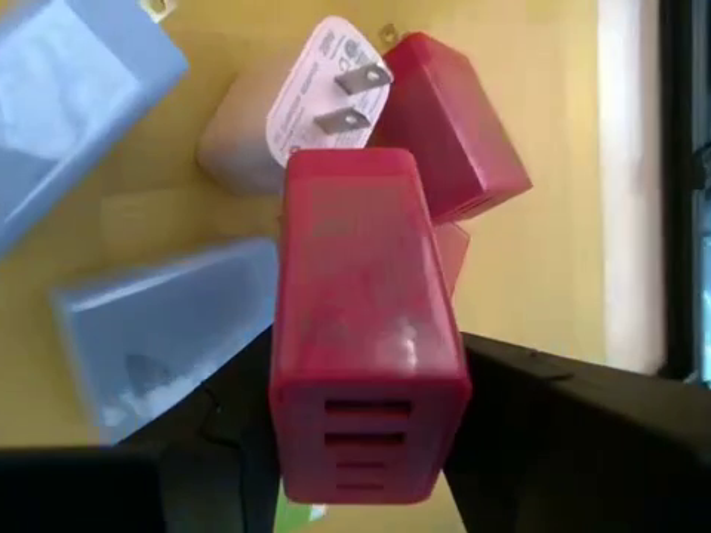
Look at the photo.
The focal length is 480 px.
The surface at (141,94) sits 8.7 cm from the camera.
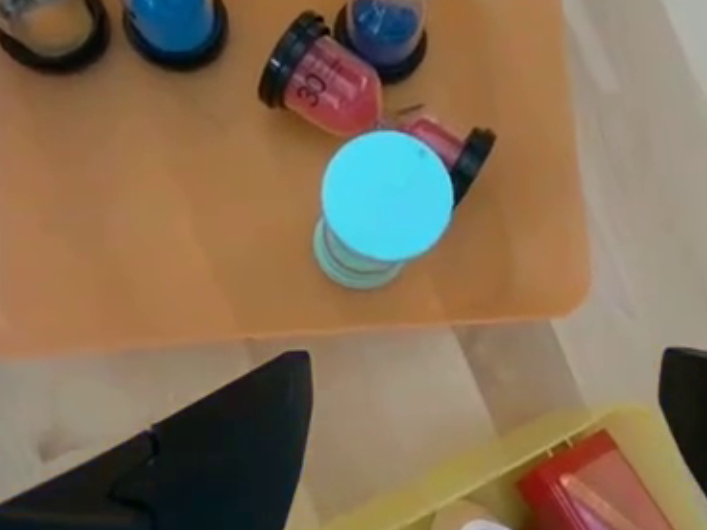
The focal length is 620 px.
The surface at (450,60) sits 31.9 cm from the camera.
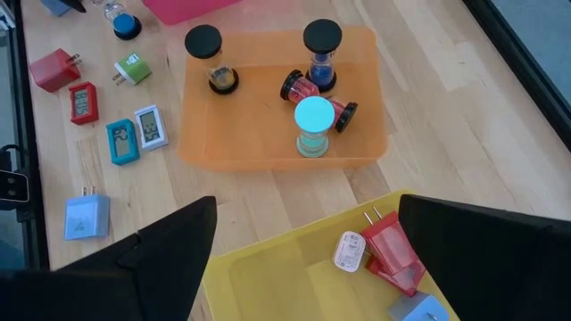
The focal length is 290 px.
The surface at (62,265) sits 39.1 cm from the camera.
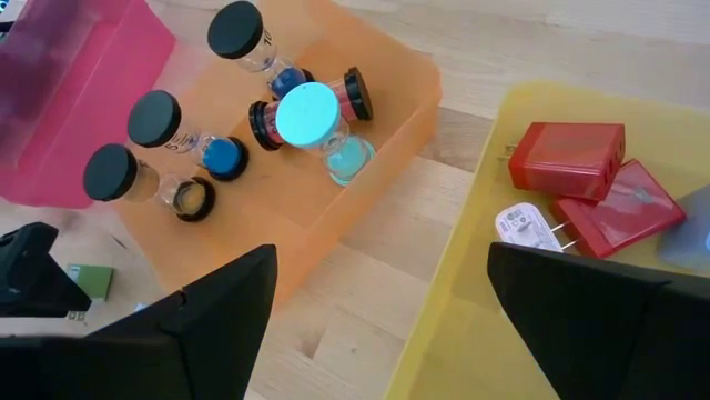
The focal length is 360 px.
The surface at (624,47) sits 27.3 cm from the camera.
